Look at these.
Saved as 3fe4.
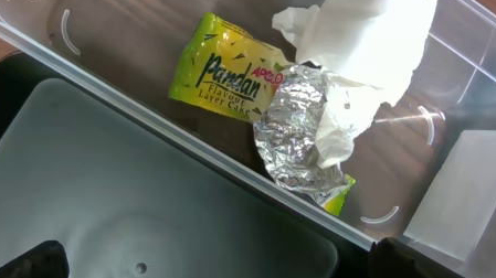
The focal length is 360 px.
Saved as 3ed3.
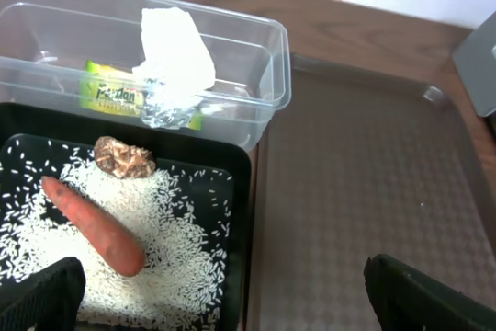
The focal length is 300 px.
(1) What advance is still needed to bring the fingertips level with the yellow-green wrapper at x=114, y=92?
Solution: 195 millimeters.
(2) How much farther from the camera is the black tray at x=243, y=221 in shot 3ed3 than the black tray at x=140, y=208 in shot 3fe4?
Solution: 38 millimeters.
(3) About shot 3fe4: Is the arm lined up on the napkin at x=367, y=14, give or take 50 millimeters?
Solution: No.
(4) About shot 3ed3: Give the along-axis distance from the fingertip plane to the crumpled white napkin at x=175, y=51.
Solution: 297 millimeters.
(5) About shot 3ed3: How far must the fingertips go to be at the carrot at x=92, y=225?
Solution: 200 millimeters.
